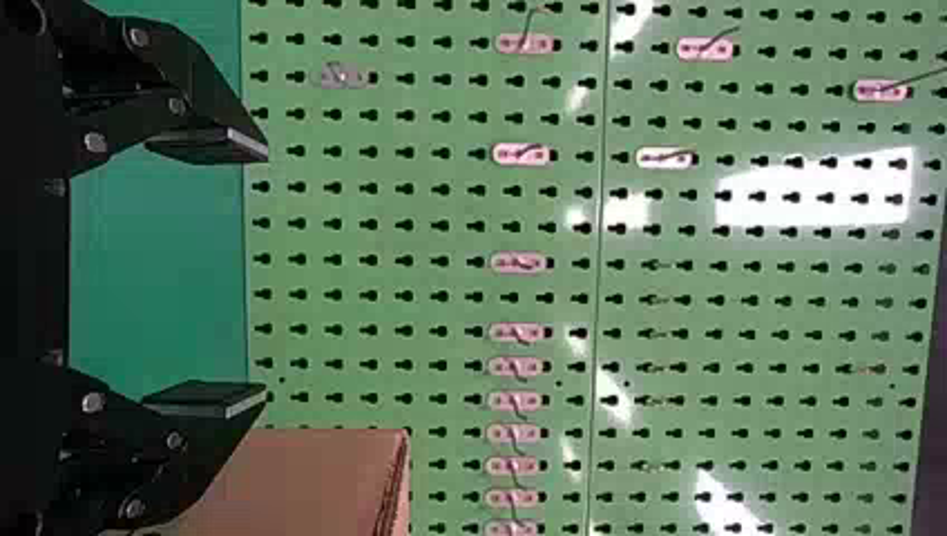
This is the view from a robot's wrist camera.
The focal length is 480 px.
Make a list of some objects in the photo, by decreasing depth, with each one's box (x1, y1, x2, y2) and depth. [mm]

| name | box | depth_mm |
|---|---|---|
| pink pegboard hook | [485, 489, 541, 509] | 792 |
| pink pegboard hook | [485, 456, 541, 476] | 788 |
| pink pegboard hook | [487, 422, 543, 444] | 783 |
| pink pegboard hook | [487, 391, 543, 415] | 778 |
| pink pegboard hook | [487, 357, 545, 380] | 773 |
| pink pegboard hook | [489, 322, 547, 346] | 767 |
| green metal pegboard | [243, 0, 947, 536] | 760 |
| pink pegboard hook | [491, 252, 549, 275] | 755 |
| pink pegboard hook | [637, 147, 697, 170] | 743 |
| pink pegboard hook | [853, 78, 909, 103] | 736 |
| pink pegboard hook | [491, 143, 552, 168] | 735 |
| pink pegboard hook | [677, 38, 735, 63] | 728 |
| pink pegboard hook | [496, 34, 556, 56] | 723 |

